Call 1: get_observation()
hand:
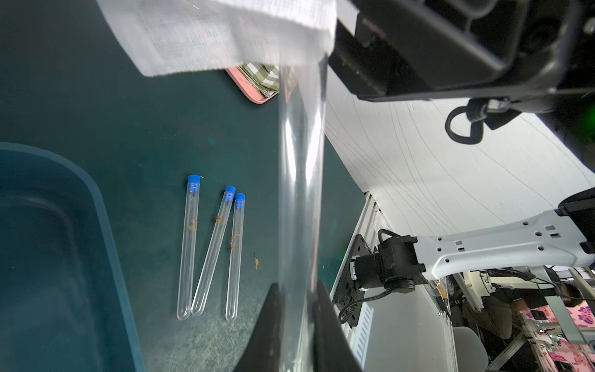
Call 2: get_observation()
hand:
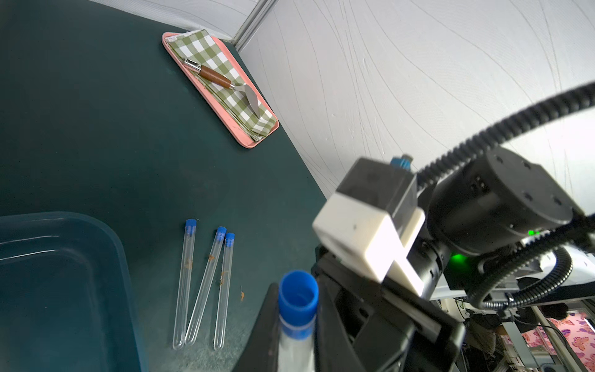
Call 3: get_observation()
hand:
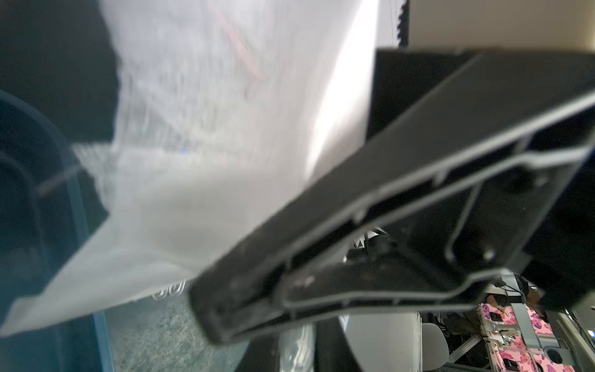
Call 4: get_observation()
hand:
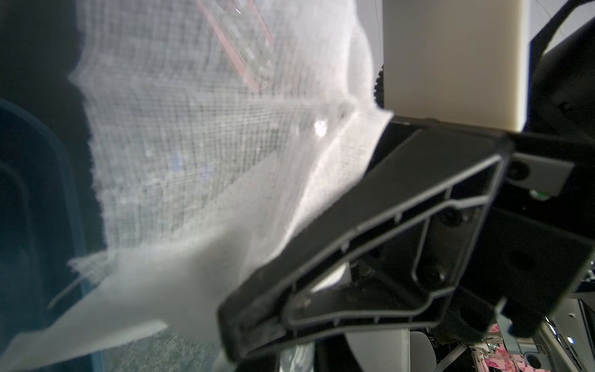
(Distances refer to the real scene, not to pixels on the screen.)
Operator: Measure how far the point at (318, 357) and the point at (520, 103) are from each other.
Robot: ~10.3 cm
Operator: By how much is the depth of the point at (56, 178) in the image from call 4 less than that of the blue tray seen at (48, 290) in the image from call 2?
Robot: 6.2 cm
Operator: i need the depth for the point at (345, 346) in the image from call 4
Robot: ~6.2 cm
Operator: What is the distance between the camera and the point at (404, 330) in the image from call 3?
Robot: ~66.6 cm
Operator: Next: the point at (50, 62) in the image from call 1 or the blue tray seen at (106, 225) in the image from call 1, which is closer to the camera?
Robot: the blue tray seen at (106, 225) in the image from call 1
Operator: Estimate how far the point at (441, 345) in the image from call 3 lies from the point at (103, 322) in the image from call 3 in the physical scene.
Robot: ~131.1 cm
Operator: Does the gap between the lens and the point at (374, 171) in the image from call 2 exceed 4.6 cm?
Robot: yes
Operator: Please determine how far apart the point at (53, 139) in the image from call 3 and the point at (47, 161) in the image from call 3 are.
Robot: ~2.3 cm
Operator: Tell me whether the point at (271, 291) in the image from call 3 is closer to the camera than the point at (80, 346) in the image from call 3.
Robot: yes
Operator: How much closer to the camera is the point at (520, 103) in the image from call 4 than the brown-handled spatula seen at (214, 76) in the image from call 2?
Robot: 44.2 cm
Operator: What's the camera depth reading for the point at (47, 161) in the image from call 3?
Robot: ~14.4 cm
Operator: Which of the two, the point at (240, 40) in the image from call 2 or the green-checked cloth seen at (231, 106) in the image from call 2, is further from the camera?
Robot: the point at (240, 40) in the image from call 2
